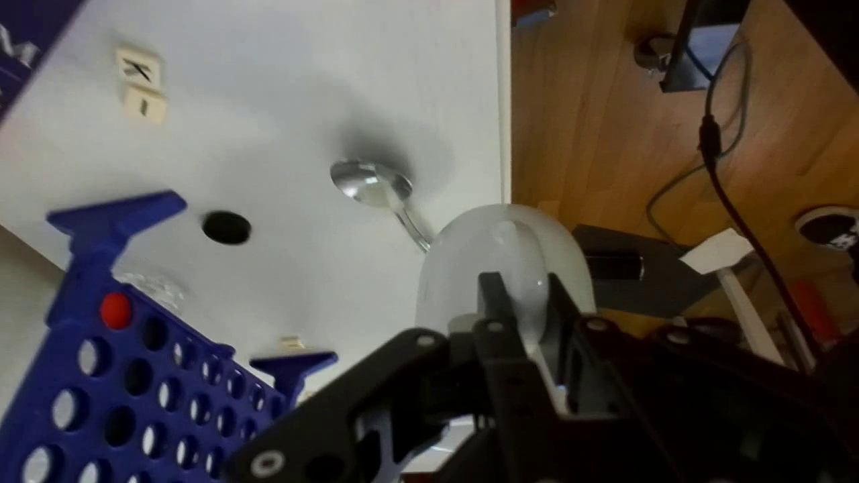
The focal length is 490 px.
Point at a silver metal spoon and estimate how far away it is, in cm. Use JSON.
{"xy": [368, 182], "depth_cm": 28.2}
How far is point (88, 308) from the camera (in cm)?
29.4
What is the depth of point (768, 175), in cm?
117.5
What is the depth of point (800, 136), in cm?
107.3
